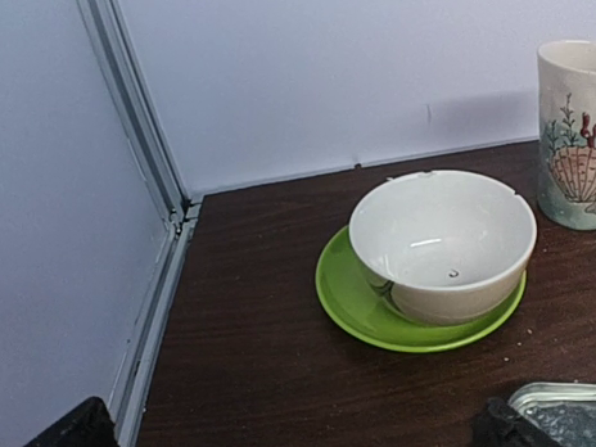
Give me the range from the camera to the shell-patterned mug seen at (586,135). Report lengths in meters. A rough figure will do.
0.26 m

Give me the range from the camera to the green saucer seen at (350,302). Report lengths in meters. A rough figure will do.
0.29 m

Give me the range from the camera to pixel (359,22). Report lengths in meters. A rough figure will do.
0.40 m

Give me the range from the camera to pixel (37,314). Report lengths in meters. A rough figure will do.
0.25 m

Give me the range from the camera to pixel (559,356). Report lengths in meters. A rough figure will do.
0.23 m

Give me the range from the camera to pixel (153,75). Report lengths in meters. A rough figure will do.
0.43 m

